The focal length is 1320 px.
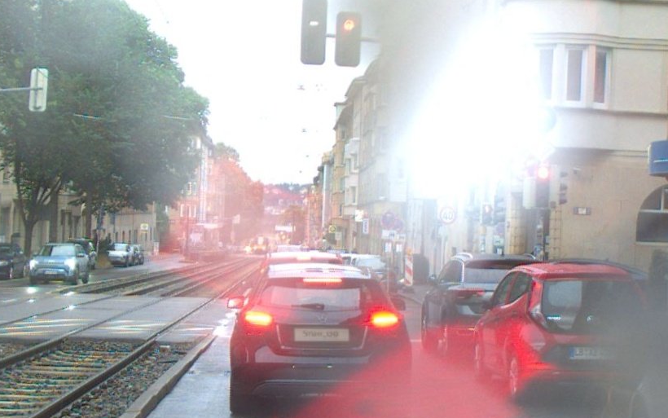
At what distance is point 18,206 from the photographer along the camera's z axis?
77611 mm

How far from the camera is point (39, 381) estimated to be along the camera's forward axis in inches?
655

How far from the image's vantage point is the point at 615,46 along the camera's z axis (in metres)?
39.5

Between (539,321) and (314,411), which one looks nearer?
(314,411)

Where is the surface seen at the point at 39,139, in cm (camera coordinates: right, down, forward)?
(-1352, -302, 6044)

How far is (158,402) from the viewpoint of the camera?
12.9 m

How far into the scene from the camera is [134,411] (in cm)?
1207

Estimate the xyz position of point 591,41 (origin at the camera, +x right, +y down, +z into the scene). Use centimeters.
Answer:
(759, -469, 3908)

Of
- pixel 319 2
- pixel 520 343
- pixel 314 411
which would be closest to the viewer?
pixel 314 411

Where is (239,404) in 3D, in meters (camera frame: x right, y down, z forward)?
(-0.90, 1.78, 12.51)

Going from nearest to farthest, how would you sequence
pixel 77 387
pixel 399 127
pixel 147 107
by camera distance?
pixel 77 387 < pixel 147 107 < pixel 399 127

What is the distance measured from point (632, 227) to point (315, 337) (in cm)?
2862

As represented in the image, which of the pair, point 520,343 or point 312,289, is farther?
point 520,343

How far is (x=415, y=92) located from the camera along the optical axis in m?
64.4

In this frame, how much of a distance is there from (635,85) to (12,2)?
32.7 m

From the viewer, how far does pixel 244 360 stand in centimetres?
1233

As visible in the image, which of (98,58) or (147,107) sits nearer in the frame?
(98,58)

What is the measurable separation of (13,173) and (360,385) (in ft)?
172

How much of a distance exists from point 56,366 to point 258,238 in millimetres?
6919

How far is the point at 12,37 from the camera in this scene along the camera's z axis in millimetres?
61366

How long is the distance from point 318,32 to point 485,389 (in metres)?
12.9

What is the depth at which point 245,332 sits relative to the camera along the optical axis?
1232 cm

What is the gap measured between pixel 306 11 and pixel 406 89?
2011 inches
